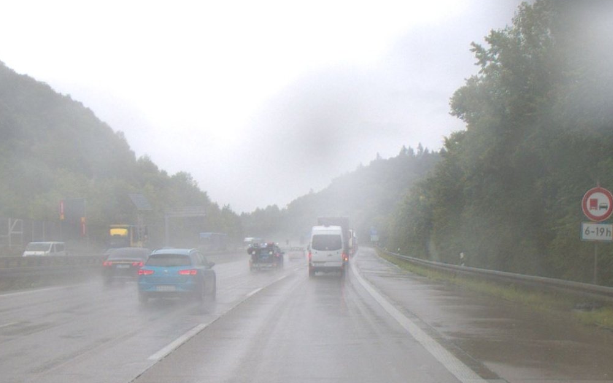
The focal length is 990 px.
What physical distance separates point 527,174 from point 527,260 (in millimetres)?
1934

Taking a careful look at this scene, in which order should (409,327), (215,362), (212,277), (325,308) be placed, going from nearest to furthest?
1. (215,362)
2. (409,327)
3. (212,277)
4. (325,308)

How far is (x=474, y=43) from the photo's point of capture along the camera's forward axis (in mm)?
49381

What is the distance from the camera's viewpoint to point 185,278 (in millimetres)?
24681

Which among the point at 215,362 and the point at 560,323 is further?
the point at 560,323

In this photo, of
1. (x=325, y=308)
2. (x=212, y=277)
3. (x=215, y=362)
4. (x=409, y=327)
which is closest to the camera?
(x=215, y=362)

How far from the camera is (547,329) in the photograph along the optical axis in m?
22.9

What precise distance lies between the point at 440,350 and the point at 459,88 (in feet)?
121

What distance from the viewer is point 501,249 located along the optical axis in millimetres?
23279

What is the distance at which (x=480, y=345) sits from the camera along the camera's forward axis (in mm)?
23173

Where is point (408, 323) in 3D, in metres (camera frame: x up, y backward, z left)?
(-2.48, -19.42, -2.01)

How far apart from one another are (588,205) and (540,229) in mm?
1195

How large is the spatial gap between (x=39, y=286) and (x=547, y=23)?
24.3m

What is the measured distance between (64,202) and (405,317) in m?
31.2

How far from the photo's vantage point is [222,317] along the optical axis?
20486mm

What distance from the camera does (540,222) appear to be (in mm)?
23103

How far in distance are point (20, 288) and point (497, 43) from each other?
20914 millimetres

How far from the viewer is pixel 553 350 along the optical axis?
74.9 ft

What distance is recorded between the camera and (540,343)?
75.2ft

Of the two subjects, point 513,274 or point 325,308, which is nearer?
point 513,274

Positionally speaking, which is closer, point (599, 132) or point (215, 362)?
point (215, 362)

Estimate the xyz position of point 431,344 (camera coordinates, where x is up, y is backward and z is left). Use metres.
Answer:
(-2.29, -15.54, -1.97)

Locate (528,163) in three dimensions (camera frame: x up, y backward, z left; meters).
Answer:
(0.62, -23.22, -5.19)
